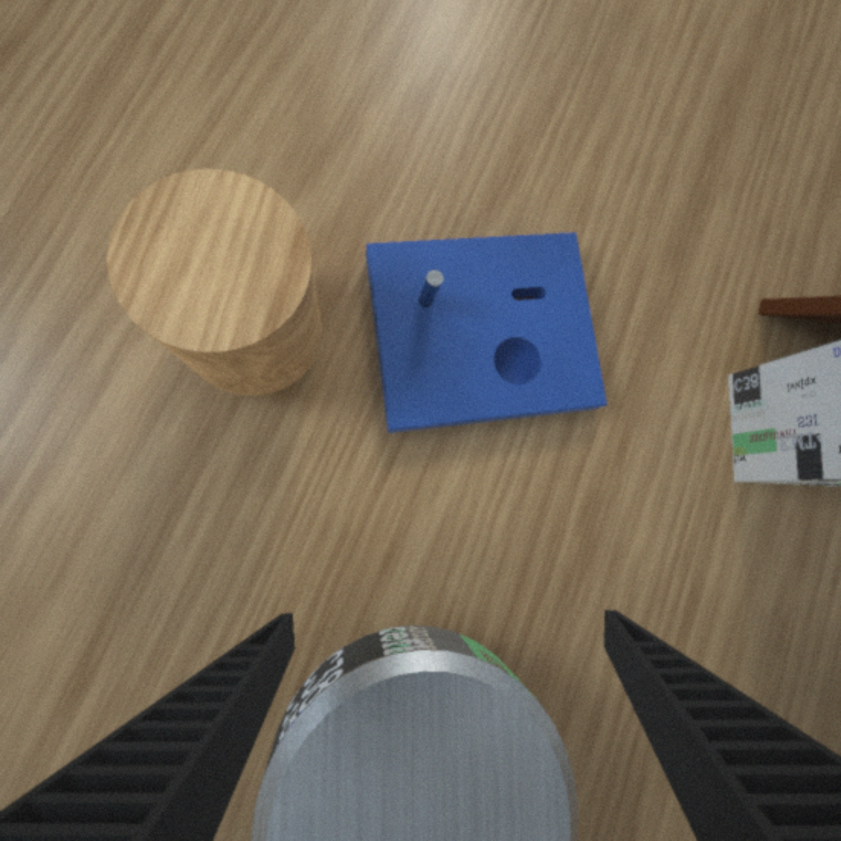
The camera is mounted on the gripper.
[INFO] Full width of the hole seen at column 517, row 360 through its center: 1.7 cm
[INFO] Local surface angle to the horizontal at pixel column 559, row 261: 0 deg
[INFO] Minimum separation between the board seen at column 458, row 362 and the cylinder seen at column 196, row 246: 1.8 cm
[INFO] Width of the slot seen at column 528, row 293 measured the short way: 0.5 cm
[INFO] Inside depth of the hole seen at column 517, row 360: 0.8 cm
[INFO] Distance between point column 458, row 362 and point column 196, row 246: 8.7 cm
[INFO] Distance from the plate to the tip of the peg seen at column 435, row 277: 1.9 cm
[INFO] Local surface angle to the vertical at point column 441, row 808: 90 deg
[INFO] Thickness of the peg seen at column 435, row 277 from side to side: 0.5 cm
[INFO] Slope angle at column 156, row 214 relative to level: 0 deg
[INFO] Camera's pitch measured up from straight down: 11 deg
